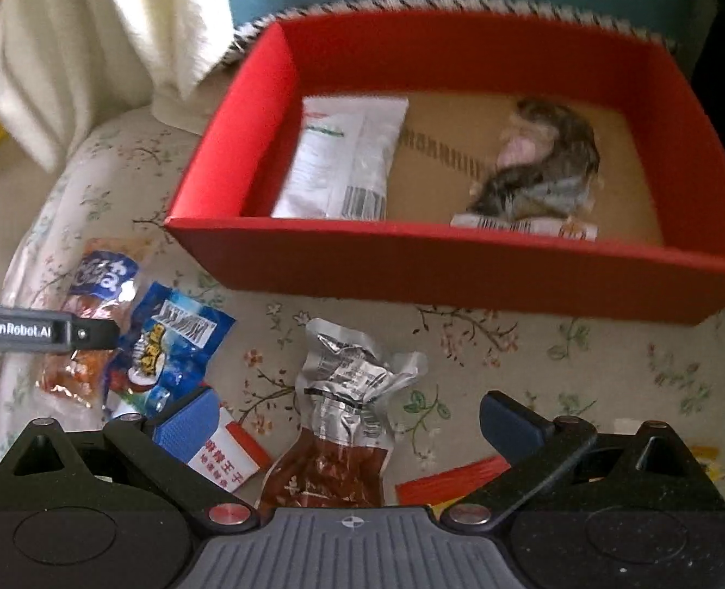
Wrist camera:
camera range to the surface at (x=183, y=385) ... 0.204 meters
Distance (the surface at (x=487, y=341), the surface at (x=18, y=215)) ... 1.130 meters
farther from camera (the surface at (x=91, y=172) vs the surface at (x=664, y=161)) ... The surface at (x=91, y=172)
depth of the surface at (x=18, y=215) ... 0.756 meters
sensor-to-surface at (x=174, y=281) distance ... 0.236 meters
estimated depth of the surface at (x=567, y=472) ... 0.068 meters
measured distance the surface at (x=567, y=472) to the surface at (x=664, y=161) ... 0.239 meters
